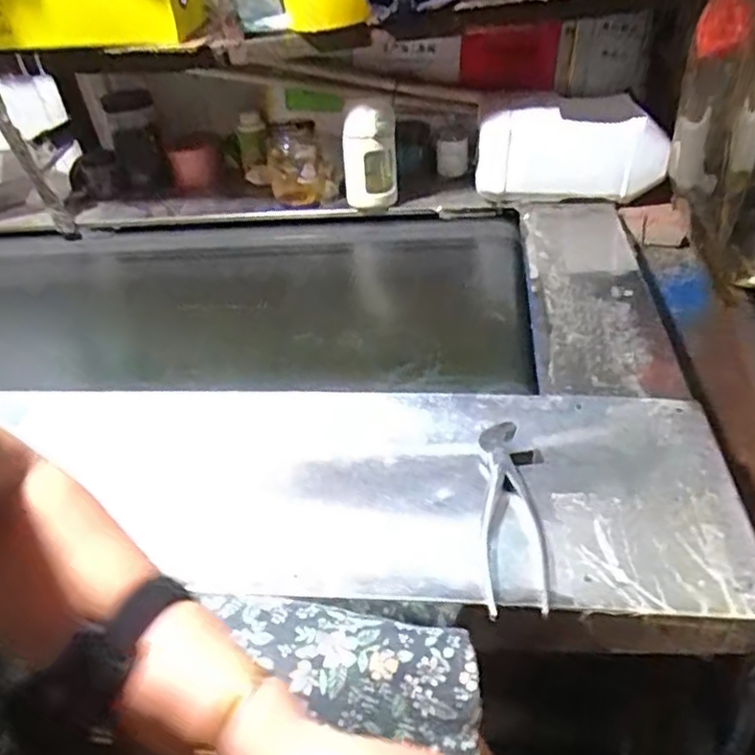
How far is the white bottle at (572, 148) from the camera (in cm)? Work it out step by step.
Opposite edges: (477, 144), (670, 149)
True span parallel to the image plane ≈ 27.9 cm
Span in the image = √((670 - 477)² + (149 - 144)²) = 193 px
Focal length ≈ 710 px
Distance from the camera = focal length · true span / span in the image = 710 · 27.9 / 193 = 102.6 cm
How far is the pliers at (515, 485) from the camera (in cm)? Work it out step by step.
Opposite edges: (487, 427), (497, 616)
True span parallel to the image plane ≈ 14.4 cm
Span in the image = √((497 - 487)² + (616 - 427)²) = 189 px
Distance from the camera = focal length · true span / span in the image = 710 · 14.4 / 189 = 54.1 cm
